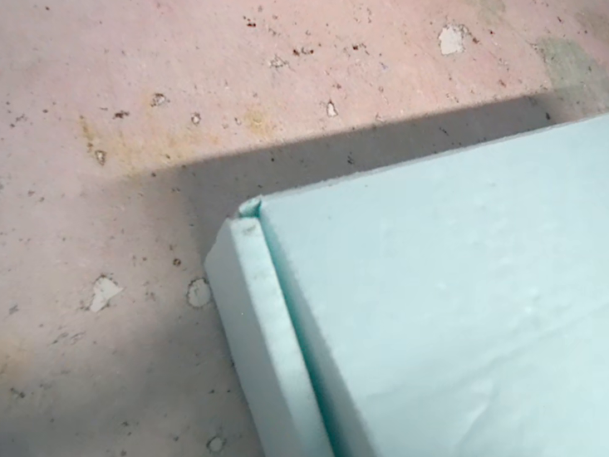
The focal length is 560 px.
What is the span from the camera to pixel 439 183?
13.7 cm

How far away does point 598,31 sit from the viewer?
0.794 ft

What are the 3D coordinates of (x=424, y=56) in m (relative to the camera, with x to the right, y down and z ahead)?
(0.045, -0.058, 0.204)

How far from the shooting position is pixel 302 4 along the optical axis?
19.2cm

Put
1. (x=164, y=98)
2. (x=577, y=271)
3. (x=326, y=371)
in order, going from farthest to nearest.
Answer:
(x=164, y=98), (x=577, y=271), (x=326, y=371)

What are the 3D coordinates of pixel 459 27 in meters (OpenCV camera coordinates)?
(0.061, -0.072, 0.214)

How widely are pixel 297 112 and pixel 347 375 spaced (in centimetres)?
9.5

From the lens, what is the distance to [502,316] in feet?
0.399

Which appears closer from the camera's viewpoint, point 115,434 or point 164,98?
point 115,434

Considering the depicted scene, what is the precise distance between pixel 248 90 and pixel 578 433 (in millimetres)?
127

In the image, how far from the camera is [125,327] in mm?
146

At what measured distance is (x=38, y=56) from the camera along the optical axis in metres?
0.160

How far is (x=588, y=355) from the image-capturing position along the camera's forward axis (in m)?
0.121

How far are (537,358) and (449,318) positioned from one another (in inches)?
0.85

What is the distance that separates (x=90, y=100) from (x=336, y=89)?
0.074 meters

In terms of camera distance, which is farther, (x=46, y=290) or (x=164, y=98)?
(x=164, y=98)

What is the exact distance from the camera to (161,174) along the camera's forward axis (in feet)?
0.526

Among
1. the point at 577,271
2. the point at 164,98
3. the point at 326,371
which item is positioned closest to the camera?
the point at 326,371

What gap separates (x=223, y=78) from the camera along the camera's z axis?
0.573 ft

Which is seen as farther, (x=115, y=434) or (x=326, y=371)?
(x=115, y=434)

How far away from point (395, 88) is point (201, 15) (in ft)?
0.221

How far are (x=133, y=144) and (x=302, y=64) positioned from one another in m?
0.060

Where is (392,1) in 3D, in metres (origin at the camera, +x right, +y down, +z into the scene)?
(0.033, -0.078, 0.206)
